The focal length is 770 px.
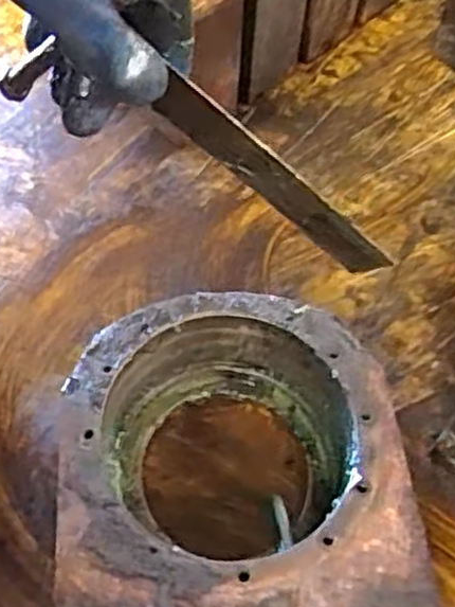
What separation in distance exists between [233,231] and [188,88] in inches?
13.67

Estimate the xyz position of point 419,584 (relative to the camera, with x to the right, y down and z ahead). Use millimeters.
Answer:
(110, 159, 472)

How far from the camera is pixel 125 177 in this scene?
2.468ft

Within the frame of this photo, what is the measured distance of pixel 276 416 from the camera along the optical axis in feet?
2.049

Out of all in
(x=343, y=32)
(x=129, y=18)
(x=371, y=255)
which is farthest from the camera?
(x=343, y=32)

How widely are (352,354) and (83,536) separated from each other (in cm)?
21.6

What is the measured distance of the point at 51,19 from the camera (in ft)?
1.046

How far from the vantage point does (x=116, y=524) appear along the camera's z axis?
1.595ft

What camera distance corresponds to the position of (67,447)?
0.509 m

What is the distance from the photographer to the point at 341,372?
21.24 inches

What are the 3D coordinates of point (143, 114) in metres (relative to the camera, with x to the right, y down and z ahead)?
(-0.089, -0.200, 0.790)

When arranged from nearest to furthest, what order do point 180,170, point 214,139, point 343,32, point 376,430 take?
point 214,139, point 376,430, point 180,170, point 343,32

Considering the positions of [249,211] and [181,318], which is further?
[249,211]

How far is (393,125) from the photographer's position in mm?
799

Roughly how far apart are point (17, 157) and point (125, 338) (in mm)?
310

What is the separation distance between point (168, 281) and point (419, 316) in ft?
0.728

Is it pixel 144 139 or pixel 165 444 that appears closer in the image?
pixel 165 444

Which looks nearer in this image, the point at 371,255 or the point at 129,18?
the point at 129,18

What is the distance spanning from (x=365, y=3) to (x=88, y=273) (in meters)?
0.450

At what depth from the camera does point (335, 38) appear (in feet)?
2.753

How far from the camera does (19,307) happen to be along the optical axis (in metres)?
0.674

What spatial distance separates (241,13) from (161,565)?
0.474 m

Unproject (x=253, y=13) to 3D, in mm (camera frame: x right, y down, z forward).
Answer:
(24, -270, 689)
